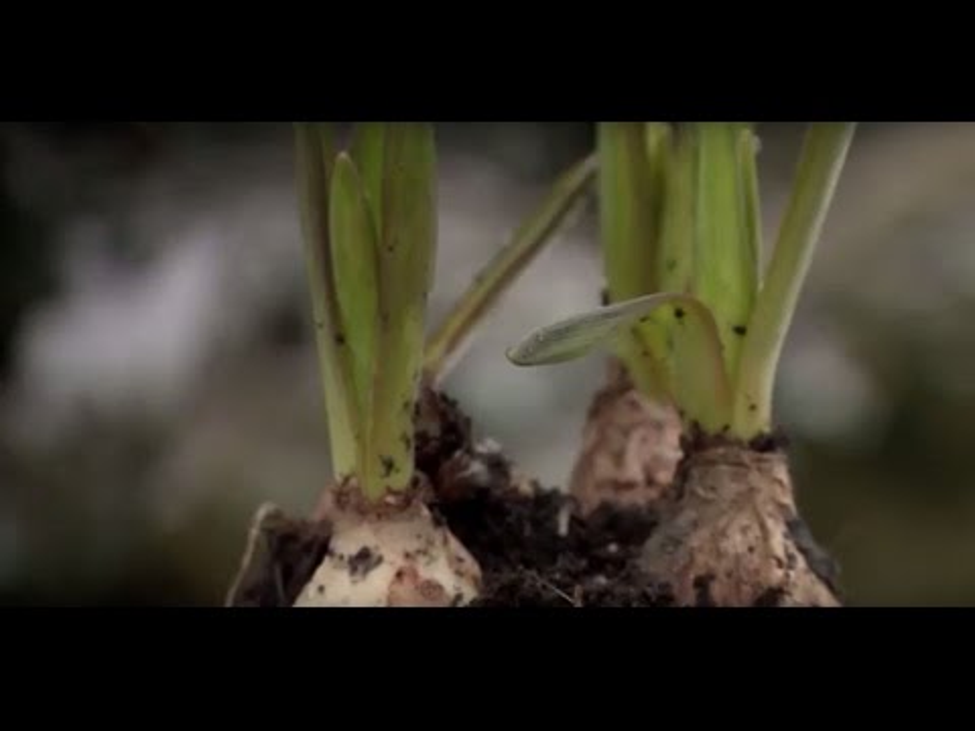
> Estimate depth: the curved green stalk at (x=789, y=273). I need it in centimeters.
38.0
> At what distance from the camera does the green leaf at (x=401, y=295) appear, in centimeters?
37.6
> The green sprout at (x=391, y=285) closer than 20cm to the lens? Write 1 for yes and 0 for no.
0
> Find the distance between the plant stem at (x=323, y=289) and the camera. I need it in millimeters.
378
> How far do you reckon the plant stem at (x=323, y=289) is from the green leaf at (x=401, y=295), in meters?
0.016
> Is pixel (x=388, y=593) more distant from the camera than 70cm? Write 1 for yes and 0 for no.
0
